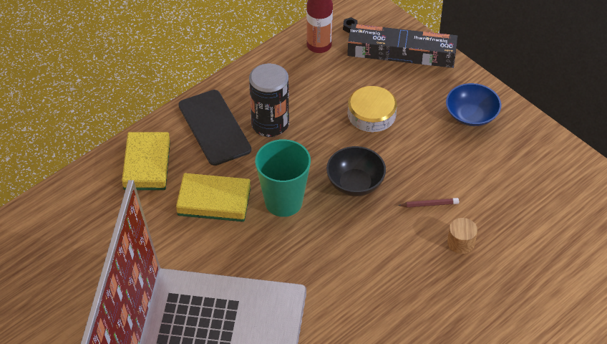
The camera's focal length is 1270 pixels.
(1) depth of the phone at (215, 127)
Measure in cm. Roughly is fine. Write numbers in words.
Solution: two hundred twenty centimetres
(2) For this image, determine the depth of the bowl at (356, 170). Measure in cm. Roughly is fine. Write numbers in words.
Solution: two hundred fourteen centimetres
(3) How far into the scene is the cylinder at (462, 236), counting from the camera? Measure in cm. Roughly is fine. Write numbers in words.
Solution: two hundred two centimetres
